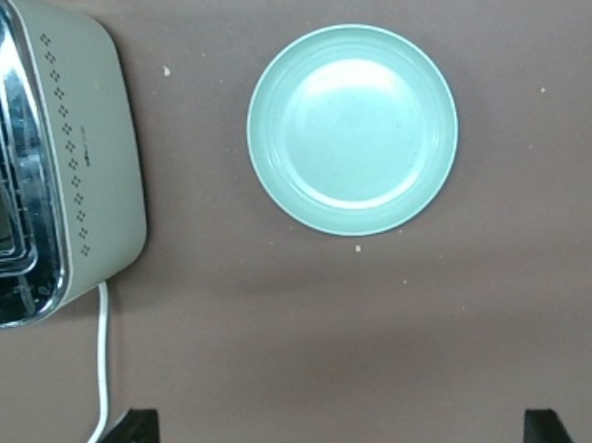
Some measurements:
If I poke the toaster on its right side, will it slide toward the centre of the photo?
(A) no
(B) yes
A

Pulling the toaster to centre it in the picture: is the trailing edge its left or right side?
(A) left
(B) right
A

